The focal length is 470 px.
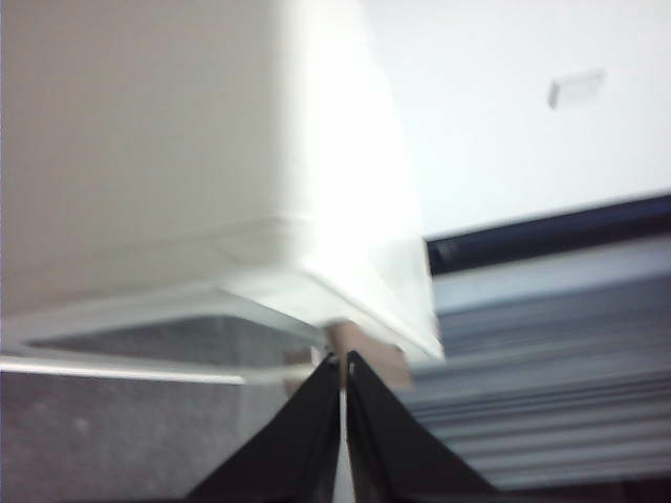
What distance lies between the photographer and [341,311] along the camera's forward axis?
0.169 meters

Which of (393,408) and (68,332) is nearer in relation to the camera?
(393,408)

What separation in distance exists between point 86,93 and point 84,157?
0.023 meters

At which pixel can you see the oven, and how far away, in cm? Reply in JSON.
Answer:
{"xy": [157, 156], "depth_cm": 13.3}

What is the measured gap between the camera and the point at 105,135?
0.460 ft

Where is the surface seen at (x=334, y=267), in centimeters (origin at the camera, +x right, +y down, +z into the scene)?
(-0.2, 0.4, 13.4)

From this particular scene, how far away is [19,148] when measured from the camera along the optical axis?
0.149 m

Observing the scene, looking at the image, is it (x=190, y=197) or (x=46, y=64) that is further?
(x=46, y=64)

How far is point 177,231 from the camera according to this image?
0.407 ft

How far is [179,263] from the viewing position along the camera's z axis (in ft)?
0.399

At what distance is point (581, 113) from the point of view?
990 millimetres

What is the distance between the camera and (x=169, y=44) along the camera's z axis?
0.144 m

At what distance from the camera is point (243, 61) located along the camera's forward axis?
135mm

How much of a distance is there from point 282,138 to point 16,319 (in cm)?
8.9

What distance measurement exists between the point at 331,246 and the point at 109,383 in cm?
25.8

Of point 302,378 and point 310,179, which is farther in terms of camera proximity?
point 302,378

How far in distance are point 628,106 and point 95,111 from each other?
109.2 cm

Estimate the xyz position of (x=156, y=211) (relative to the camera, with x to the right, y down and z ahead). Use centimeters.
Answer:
(-5.0, -1.1, 12.7)
